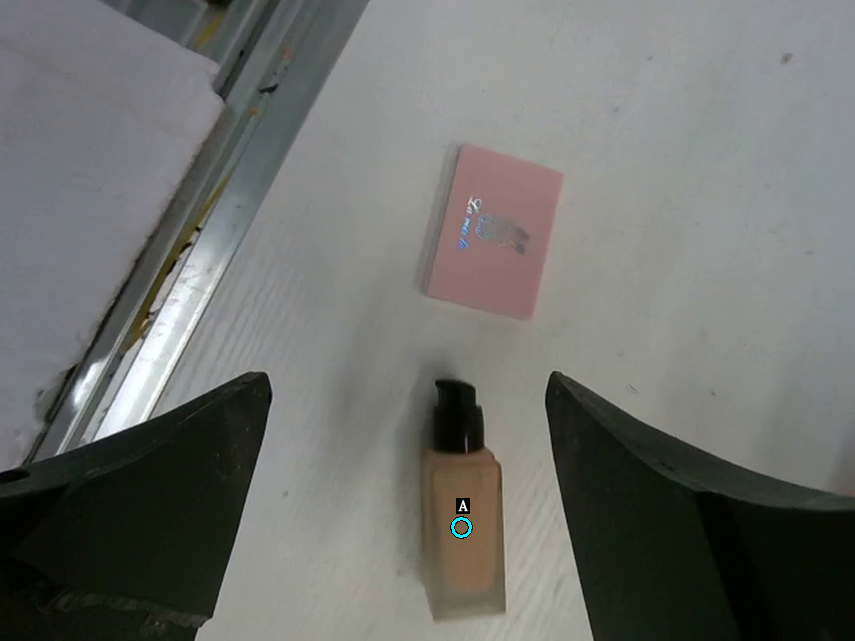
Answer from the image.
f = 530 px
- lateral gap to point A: right 20 millimeters
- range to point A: 218 millimeters
